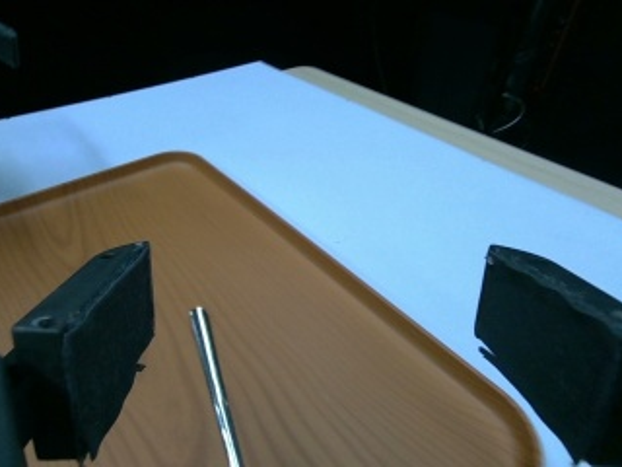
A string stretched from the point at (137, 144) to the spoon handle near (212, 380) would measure 317 millimetres.
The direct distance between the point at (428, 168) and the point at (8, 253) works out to 378 millimetres.
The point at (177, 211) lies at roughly 352 millimetres from the camera.
